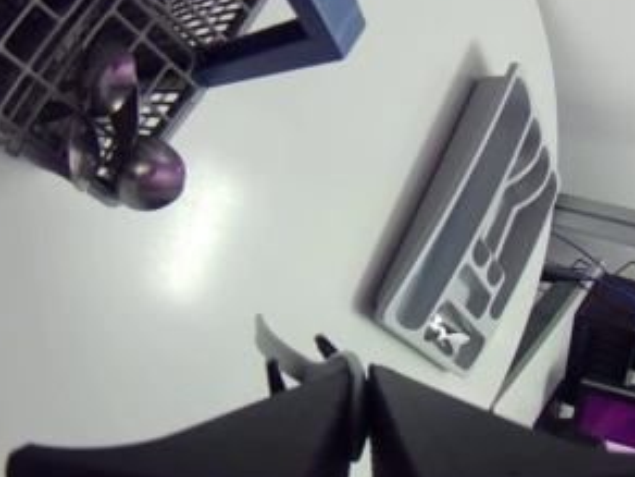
Q1. Depth reading at the organizer located at <422, 223>? I need it in cm.
A1. Maybe 52.8 centimeters.

Q2. How far away from the viewer does the point at <88, 138> sit? I need it in cm.
A2. It's roughly 16.3 centimeters from the lens.

Q3. Range to the point at <570, 153>? I need it in cm.
A3. Roughly 109.4 centimeters from the viewpoint.

Q4. From this vantage point, how far off is the point at <98, 218>? I need it in cm.
A4. Around 30.0 centimeters.

Q5. Is the point at <68, 319> less than 20 centimeters from the camera? (Y/N)
A5. N

